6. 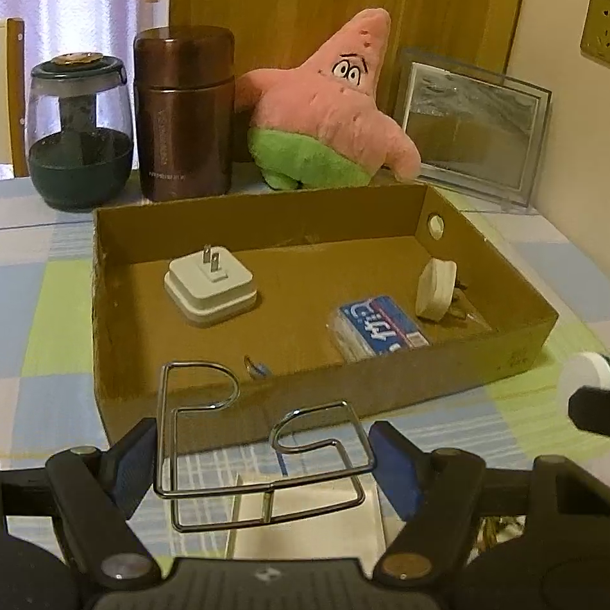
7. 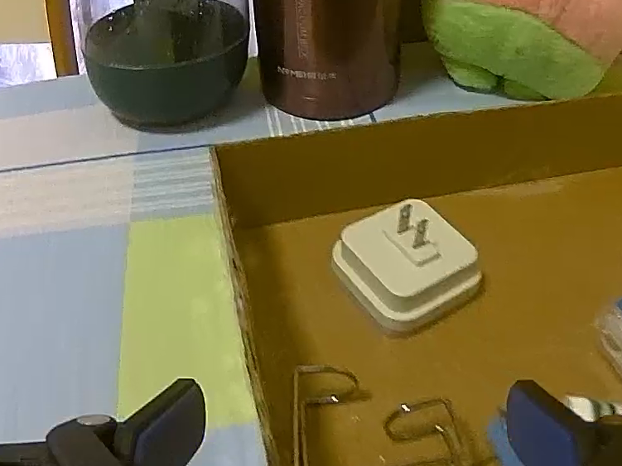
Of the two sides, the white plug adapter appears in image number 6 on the left.
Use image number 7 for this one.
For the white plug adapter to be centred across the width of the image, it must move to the left.
